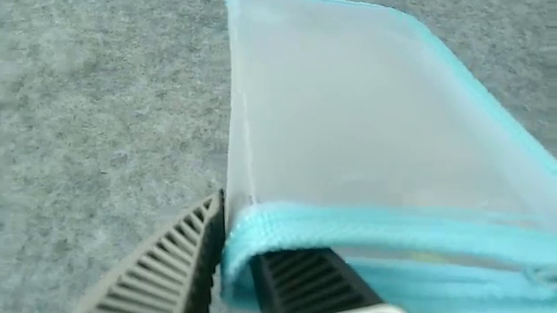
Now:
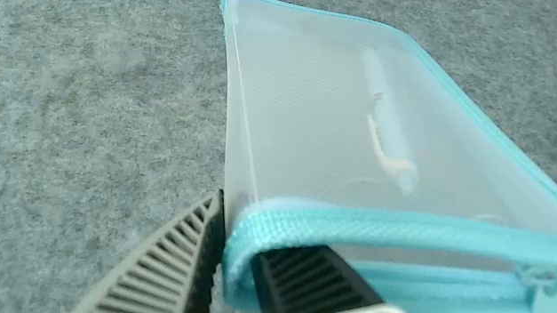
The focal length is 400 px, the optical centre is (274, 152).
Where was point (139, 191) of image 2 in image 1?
[101, 190]
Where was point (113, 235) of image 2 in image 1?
[79, 236]
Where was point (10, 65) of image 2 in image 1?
out of view
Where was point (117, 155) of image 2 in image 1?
[76, 155]
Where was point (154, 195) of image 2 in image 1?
[117, 192]
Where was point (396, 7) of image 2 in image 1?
out of view
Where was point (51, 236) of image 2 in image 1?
[17, 242]
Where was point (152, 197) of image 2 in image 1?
[115, 194]
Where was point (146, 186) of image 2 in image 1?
[108, 183]
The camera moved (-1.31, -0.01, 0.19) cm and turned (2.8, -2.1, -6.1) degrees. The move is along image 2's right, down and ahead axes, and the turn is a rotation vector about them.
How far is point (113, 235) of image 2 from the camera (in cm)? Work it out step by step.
Same point in image 1: (79, 236)
Lens distortion: small
With the camera's turn undone = (79, 236) rotated by (-2.8, 2.1, 6.1) degrees = (86, 235)
Parallax in x = 86 - 113 = -27 px
Pixels from centre = 86 - 274 = -188 px
Depth = (focal length * move right - pixels from centre * move ahead) / parallax = (400 * (-1.31) - (-188) * 0.19) / (-27) = (-524 - (-35.72)) / (-27) = -488.28 / (-27) = 18.1 cm
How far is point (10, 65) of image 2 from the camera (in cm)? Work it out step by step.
Same point in image 1: out of view, so can't triangulate
Depth by eye: about 22.8 cm
